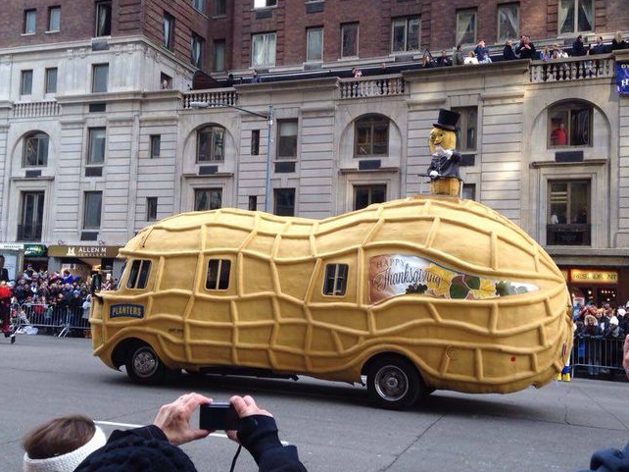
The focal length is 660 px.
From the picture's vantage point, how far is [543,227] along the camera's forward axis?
26015 mm

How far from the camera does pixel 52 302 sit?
973 inches

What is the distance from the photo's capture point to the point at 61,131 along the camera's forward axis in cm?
3550

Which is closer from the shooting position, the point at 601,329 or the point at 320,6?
the point at 601,329

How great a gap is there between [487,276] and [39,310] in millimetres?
19737

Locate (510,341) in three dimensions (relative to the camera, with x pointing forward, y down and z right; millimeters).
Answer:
(9372, 1517, 2816)

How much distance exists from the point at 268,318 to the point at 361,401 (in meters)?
2.10

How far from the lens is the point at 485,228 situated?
9.94m

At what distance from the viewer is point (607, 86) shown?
2547 cm

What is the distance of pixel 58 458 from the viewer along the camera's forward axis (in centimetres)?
242

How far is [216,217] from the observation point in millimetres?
11808

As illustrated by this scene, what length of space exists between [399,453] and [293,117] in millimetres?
25093

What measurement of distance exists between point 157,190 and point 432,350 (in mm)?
25679

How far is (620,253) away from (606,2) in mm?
12593

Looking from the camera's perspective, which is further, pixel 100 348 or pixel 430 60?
pixel 430 60

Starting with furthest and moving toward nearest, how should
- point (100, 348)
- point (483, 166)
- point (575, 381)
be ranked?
point (483, 166) > point (575, 381) > point (100, 348)

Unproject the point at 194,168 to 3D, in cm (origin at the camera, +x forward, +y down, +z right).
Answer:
(3283, -333, -591)

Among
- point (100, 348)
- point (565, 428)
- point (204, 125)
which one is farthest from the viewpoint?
point (204, 125)

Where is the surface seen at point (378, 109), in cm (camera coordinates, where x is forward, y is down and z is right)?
(2937, -563, 286)

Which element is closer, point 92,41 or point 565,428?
point 565,428

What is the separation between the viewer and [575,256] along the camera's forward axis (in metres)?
25.3

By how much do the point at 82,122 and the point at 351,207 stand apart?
15.5 m

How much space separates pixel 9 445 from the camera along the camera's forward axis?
7562mm
